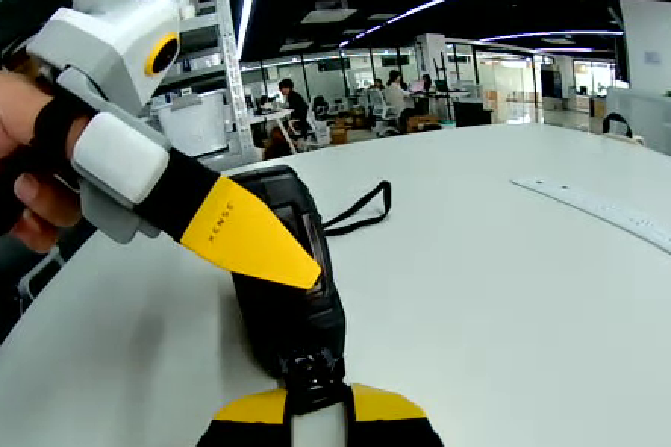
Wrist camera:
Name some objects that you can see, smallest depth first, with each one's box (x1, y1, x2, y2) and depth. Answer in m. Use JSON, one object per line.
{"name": "white plastic bin", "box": [153, 91, 227, 156], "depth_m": 1.144}
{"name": "office chair", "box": [368, 89, 400, 136], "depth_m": 4.562}

